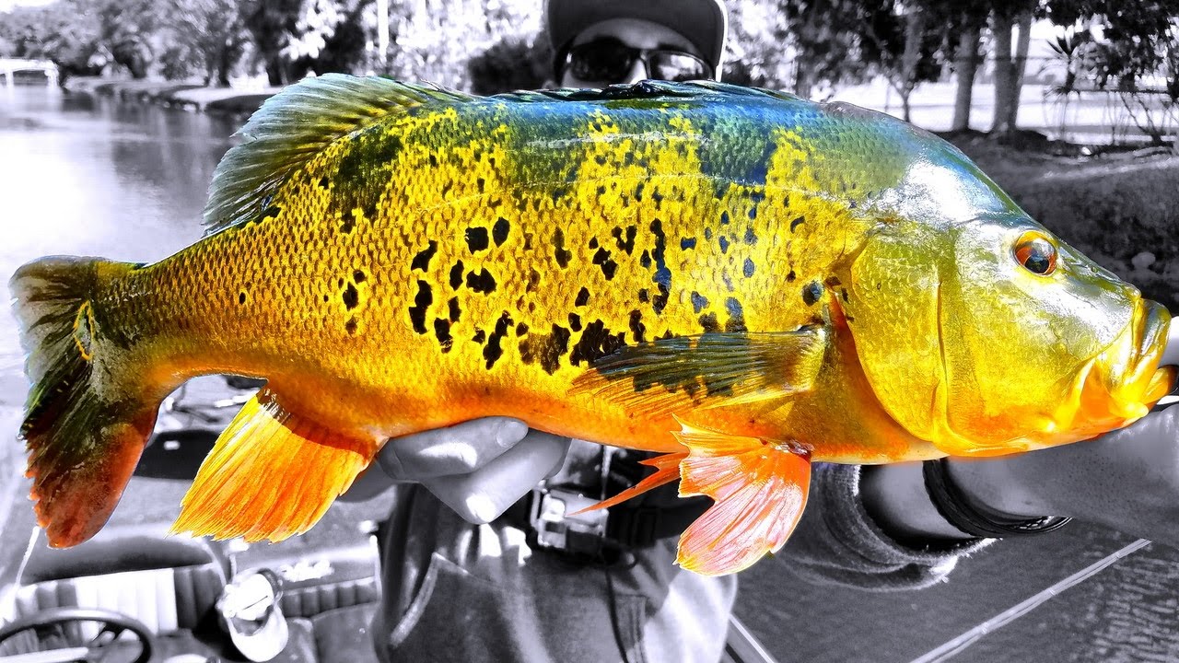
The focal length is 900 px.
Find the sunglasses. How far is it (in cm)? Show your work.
Location: (624, 59)
Opposite edges: (565, 58), (711, 67)
Size in the image = √((711 - 565)² + (67 - 58)²) = 146 px
True size ≈ 13.9 cm
Distance from the camera = focal length · true size / size in the image = 900 · 13.9 / 146 = 85.7 cm
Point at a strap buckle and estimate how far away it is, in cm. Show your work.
Location: (567, 521)
Opposite edges: (531, 500), (601, 541)
Size in the image = √((601 - 531)² + (541 - 500)²) = 81 px
True size ≈ 6.2 cm
Distance from the camera = focal length · true size / size in the image = 900 · 6.2 / 81 = 68.9 cm
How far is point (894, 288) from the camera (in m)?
0.323
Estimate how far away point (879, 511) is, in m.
0.556
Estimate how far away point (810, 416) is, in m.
0.335
